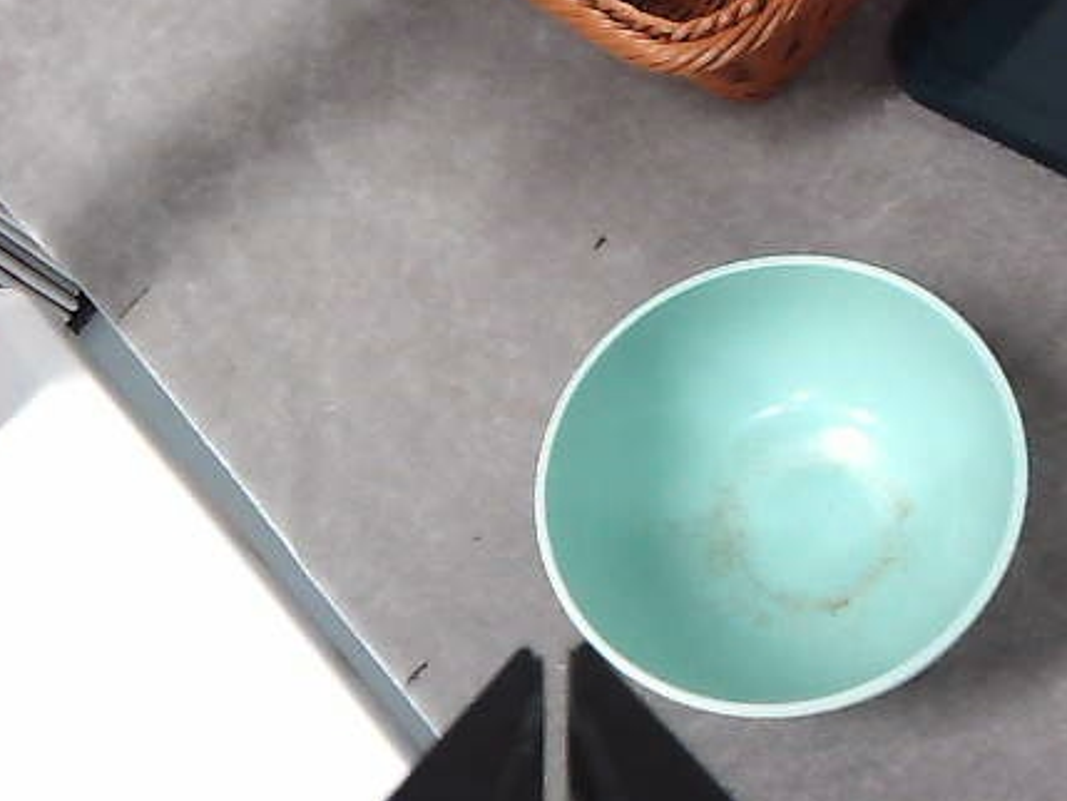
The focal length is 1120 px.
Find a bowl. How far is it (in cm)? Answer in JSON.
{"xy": [782, 473], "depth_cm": 32.8}
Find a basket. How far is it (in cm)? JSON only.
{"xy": [737, 21], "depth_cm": 32.6}
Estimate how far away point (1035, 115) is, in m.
0.34
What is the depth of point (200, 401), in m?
0.43
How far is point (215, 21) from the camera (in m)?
0.53
